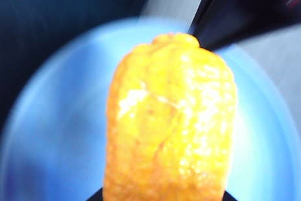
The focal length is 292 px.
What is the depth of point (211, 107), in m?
0.086
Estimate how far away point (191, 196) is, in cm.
8.2
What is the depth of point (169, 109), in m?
0.082
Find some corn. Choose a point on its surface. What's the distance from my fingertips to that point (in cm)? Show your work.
Where the fingertips would meet: pixel (162, 190), depth ≈ 12.3 cm
Corn: pixel (168, 158), depth ≈ 8.1 cm
Forward = object depth - fingertip depth = 8.1 - 12.3 = -4.2 cm
Right of the fingertips ≈ 0.1 cm
Down from the fingertips ≈ -1.9 cm
Distance = √(forward² + right² + down²) = √((-4.2)² + 0.1² + (-1.9)²) = 4.6 cm
